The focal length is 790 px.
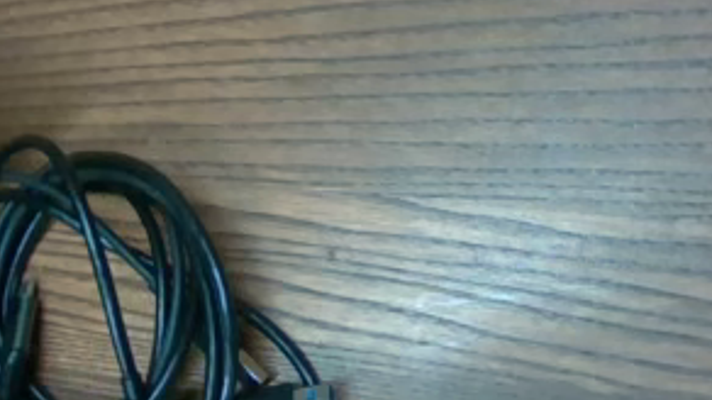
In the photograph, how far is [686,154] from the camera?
252 mm

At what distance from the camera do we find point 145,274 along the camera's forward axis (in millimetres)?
274

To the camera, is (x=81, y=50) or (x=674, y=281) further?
(x=81, y=50)

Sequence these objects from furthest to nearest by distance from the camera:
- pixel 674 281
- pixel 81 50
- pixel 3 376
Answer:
pixel 81 50 → pixel 3 376 → pixel 674 281

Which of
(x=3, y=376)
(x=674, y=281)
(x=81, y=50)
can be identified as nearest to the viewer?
(x=674, y=281)

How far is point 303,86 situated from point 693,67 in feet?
0.417

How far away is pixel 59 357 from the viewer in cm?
27.8

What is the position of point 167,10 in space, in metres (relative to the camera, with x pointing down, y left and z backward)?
(-0.070, 0.071, -0.295)

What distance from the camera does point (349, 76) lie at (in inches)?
10.90

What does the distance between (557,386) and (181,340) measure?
0.121 m

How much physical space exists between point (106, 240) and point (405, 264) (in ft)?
0.353

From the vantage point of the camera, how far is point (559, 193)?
0.844 ft

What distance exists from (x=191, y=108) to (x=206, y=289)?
69mm

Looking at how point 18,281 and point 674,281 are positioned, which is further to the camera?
point 18,281

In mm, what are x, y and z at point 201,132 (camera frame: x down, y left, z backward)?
(-24, 56, -283)

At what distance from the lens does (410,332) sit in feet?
0.845

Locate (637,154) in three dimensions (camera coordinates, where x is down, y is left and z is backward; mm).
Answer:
(-14, -88, -255)

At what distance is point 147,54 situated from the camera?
11.53 inches

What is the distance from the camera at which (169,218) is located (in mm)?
268

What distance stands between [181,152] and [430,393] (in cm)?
12.1

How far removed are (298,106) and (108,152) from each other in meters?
0.073

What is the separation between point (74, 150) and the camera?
0.291 meters

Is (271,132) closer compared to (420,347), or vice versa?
(420,347)
